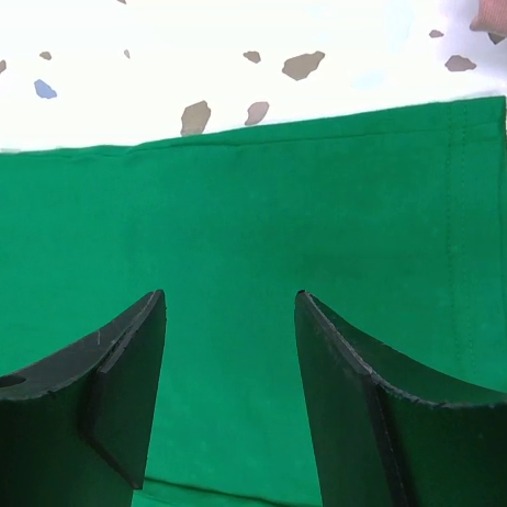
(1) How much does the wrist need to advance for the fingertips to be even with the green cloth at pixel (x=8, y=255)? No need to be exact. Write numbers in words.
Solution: Nine centimetres.
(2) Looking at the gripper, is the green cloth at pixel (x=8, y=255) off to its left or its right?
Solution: Left.
